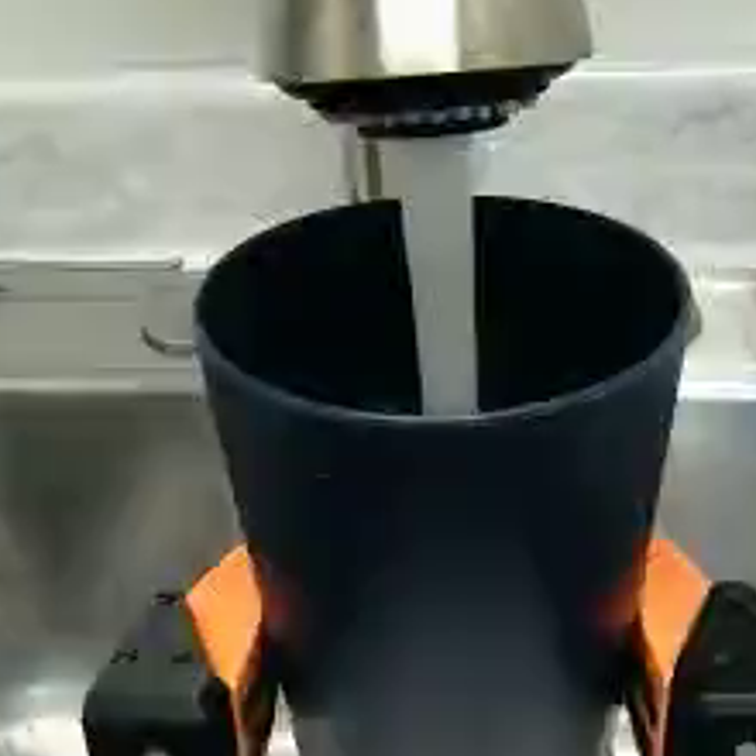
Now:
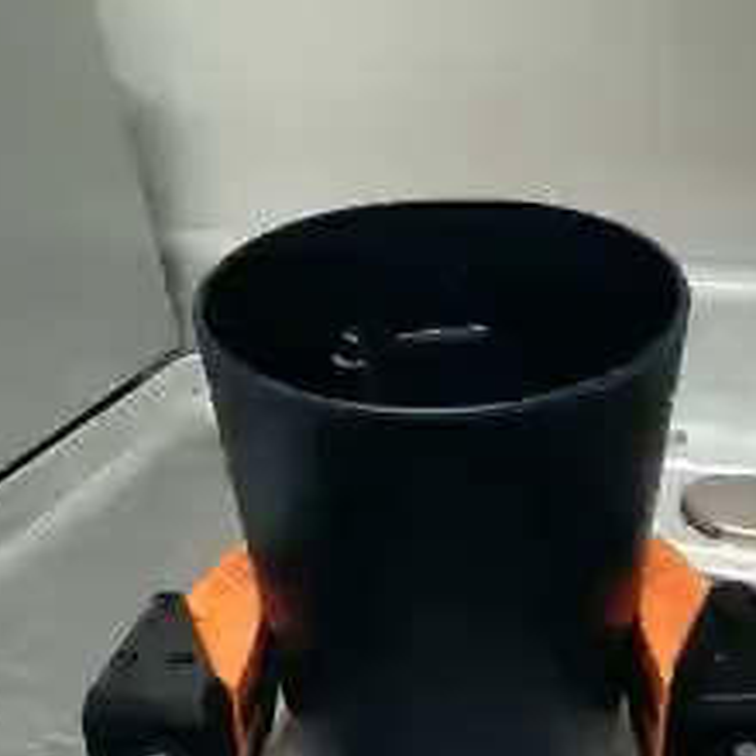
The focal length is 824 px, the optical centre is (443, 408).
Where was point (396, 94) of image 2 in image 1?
out of view
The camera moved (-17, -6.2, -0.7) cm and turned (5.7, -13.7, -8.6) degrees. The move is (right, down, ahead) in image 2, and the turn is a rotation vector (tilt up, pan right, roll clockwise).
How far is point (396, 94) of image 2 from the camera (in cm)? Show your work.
Same point in image 1: out of view, so can't triangulate
Depth by eye ~ 49.9 cm
